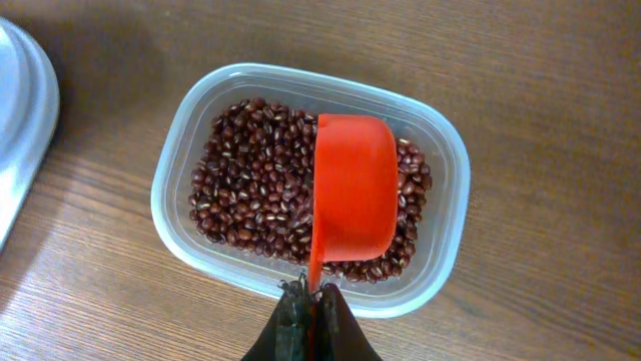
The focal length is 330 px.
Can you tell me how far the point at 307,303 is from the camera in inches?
3.13

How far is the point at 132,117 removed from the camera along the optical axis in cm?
25.8

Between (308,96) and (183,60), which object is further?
(183,60)

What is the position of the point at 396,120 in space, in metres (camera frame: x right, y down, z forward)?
(0.044, -0.033, 0.183)

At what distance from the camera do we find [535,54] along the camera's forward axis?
25.6cm

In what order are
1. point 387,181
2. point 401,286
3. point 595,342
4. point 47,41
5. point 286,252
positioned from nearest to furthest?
1. point 387,181
2. point 401,286
3. point 286,252
4. point 595,342
5. point 47,41

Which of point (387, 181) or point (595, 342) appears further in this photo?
point (595, 342)

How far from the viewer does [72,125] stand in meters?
0.258

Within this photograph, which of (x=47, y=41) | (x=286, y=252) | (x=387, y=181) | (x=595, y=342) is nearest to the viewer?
(x=387, y=181)

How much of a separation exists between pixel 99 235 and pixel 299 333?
23.8 cm

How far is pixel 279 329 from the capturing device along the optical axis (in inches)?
2.56

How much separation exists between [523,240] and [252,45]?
0.832 feet

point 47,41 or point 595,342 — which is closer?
point 595,342

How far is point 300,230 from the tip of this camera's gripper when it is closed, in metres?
0.103

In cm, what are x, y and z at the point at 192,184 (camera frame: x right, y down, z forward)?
(-7.2, 0.2, 18.8)

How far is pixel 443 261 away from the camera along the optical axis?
159mm

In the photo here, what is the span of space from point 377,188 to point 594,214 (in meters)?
0.222

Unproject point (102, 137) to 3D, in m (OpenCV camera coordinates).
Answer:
(-0.170, -0.033, 0.255)

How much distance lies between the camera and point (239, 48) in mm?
265

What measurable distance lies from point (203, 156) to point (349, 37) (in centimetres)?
15.5

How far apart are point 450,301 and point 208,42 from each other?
0.892 ft

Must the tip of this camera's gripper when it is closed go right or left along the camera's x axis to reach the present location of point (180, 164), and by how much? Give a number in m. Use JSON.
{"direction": "left", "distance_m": 0.075}

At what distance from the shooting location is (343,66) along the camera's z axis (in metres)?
0.259

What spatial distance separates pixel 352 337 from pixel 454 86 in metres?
0.239

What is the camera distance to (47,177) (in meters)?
0.250

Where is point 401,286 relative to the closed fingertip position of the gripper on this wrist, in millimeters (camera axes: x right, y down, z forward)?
(44, 21, 74)

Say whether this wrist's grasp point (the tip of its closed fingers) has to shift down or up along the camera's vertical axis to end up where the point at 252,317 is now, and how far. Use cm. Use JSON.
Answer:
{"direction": "down", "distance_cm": 6.1}
